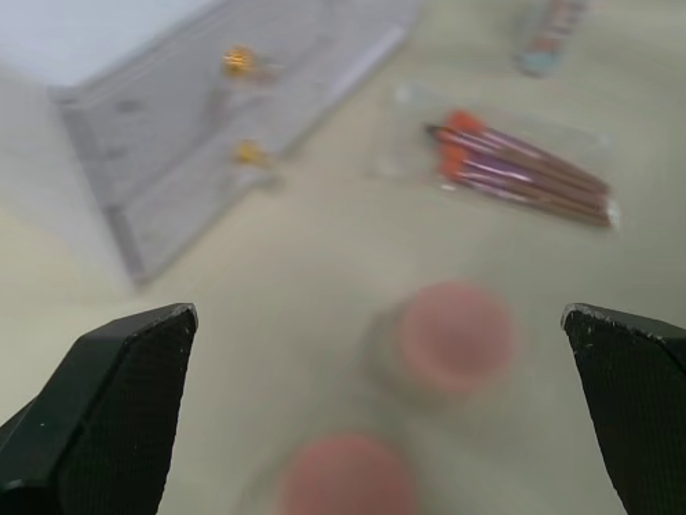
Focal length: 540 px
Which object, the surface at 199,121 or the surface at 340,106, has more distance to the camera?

The surface at 340,106 is further away.

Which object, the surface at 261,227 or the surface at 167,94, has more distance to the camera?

The surface at 261,227 is further away.

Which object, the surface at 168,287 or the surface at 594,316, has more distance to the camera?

The surface at 168,287 is further away.

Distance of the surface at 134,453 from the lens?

Close to 6.9 cm.

